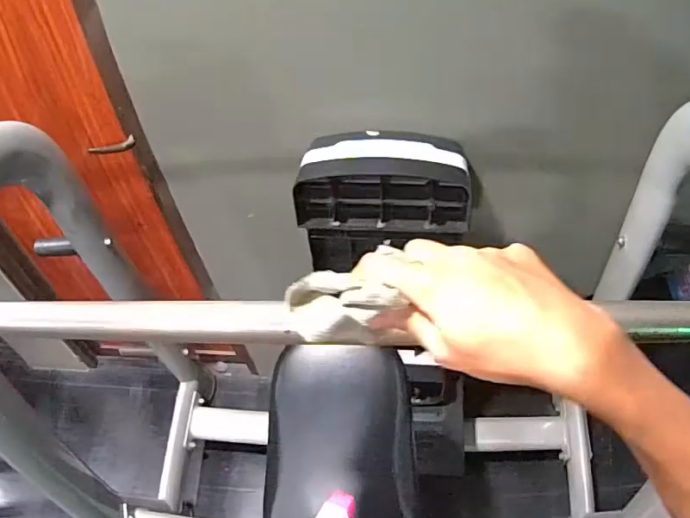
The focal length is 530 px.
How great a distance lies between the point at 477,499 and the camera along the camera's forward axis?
1373mm

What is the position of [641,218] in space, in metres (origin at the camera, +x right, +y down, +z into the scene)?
(0.530, -0.083, 0.847)

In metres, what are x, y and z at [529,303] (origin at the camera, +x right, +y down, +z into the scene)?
(0.096, 0.023, 0.264)

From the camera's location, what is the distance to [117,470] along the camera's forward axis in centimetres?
148.3

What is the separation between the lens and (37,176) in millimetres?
847

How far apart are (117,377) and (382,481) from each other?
132.3 centimetres

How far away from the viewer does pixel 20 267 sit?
1.40m

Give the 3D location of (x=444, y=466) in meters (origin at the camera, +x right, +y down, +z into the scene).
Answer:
(0.225, 0.478, 1.144)

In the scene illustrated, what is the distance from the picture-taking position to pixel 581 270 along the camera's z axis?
108.5 cm

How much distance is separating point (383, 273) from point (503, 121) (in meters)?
0.67

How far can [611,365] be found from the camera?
247 millimetres

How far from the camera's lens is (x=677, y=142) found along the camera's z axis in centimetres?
70.5

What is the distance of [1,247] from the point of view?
4.346ft

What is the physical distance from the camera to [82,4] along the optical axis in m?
0.77
